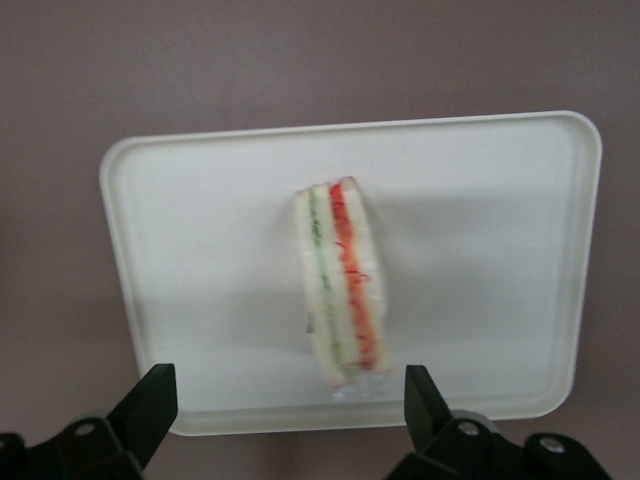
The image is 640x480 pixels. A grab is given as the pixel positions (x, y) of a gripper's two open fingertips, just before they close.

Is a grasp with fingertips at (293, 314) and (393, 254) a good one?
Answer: Yes

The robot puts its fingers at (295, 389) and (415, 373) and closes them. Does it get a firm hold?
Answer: No

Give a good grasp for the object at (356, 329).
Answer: [[291, 294], [393, 272]]

